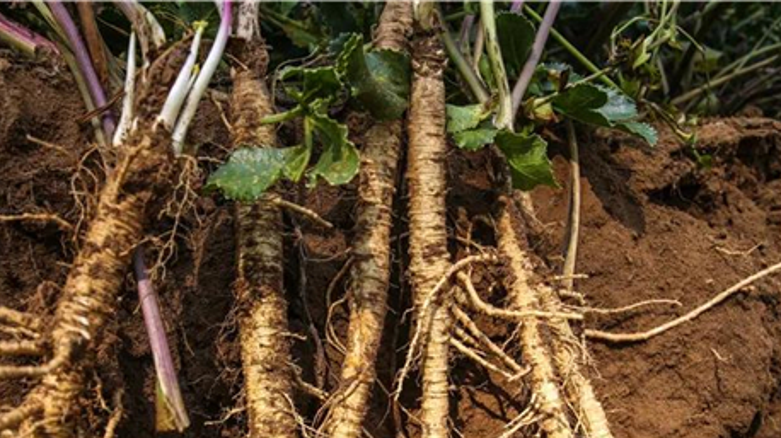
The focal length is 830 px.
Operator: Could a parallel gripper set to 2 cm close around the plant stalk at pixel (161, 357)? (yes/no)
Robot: yes
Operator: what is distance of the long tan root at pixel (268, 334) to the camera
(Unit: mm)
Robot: 496 mm
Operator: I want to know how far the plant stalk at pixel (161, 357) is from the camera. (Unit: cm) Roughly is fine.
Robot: 47 cm
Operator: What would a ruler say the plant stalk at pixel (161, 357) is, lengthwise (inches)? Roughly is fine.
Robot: 4 in
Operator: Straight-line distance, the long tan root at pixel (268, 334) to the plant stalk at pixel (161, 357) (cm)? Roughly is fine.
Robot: 7 cm
